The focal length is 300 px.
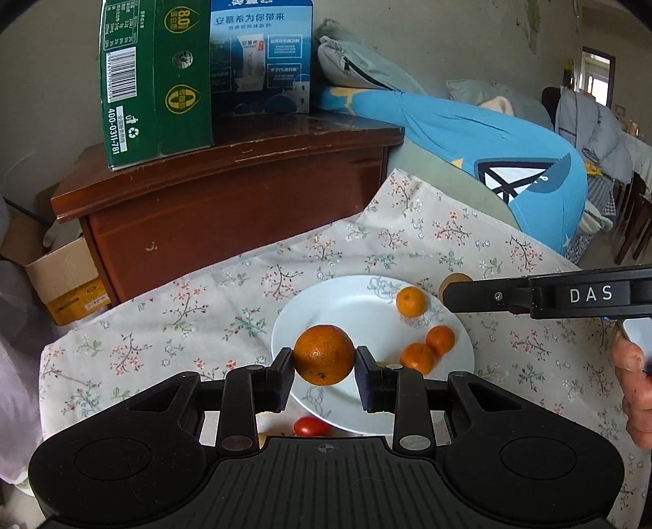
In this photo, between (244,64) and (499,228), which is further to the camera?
(244,64)

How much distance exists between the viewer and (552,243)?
12.25 inches

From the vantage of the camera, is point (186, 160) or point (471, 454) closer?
point (471, 454)

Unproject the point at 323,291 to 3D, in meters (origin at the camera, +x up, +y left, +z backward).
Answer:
(-0.012, 0.004, -0.348)

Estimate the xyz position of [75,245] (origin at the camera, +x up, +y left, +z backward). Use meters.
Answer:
(0.053, 0.372, -0.334)

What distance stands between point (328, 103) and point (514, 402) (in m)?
0.62

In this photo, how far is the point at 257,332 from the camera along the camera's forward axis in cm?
31.2

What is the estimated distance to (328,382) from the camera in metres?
0.14

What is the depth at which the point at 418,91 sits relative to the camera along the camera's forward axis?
1.592ft

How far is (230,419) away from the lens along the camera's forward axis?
0.227ft

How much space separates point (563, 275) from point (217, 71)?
23.38 inches

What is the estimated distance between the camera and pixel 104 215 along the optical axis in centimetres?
25.0

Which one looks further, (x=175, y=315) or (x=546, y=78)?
(x=546, y=78)

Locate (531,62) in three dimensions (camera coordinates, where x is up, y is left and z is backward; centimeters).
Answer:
(130.6, -122.0, -113.9)

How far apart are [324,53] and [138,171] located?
0.40 meters

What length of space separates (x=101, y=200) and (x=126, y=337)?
0.504ft

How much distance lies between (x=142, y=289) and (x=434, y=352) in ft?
1.12

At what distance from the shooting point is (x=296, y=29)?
0.41 m

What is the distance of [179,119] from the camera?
0.799 ft

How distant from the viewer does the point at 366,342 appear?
302mm

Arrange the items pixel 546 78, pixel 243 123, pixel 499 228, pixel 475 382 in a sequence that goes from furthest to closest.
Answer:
pixel 546 78 > pixel 243 123 > pixel 499 228 > pixel 475 382

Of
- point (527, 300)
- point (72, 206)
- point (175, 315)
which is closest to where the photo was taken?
point (527, 300)

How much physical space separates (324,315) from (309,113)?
1.344 ft
